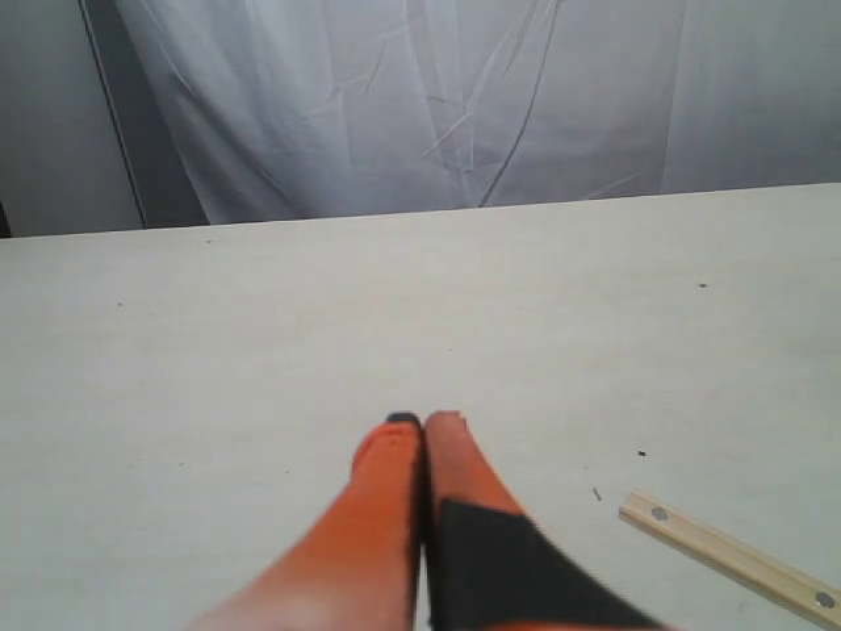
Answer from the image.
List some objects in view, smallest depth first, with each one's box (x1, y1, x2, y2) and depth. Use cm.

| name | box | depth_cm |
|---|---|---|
| wooden stick | [620, 493, 841, 631] | 29.4 |
| white plastic sheet | [121, 0, 841, 222] | 83.9 |

